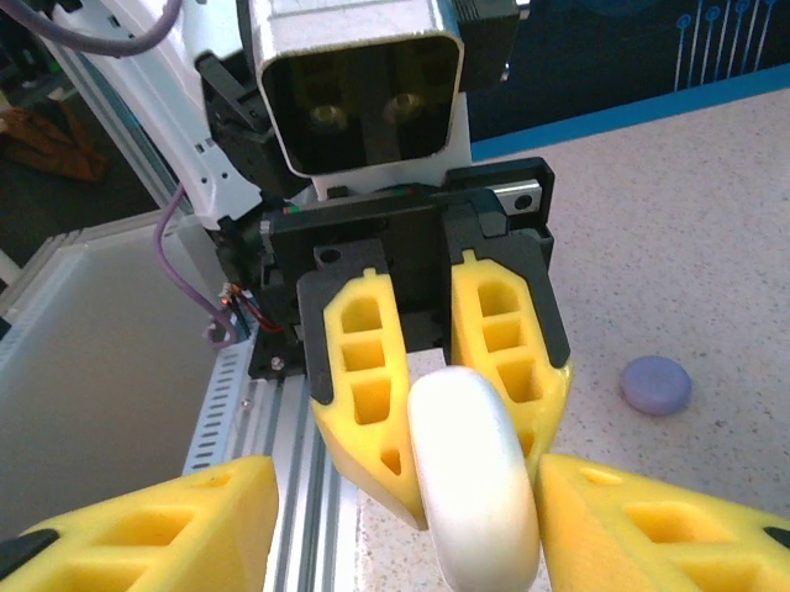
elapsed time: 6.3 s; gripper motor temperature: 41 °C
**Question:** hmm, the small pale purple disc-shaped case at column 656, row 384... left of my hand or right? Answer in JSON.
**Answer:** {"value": "right"}

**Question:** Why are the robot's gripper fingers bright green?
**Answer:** They're actually yellow.

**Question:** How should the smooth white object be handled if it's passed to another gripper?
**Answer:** Hold it gently but firmly around its sides, and don't let go until the other gripper has a secure grip.

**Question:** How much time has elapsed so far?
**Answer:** So far, 6.3 seconds have elapsed.

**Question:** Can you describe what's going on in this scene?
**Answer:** A robot gripper with yellow fingers is holding a smooth white object above a pale speckled surface, while another pair of yellow fingertips reaches in from the bottom of the view. A small purple disc-shaped item rests on the surface to the right. Metal rails, a purple cable and a dark panel with a blue edge fill the background.

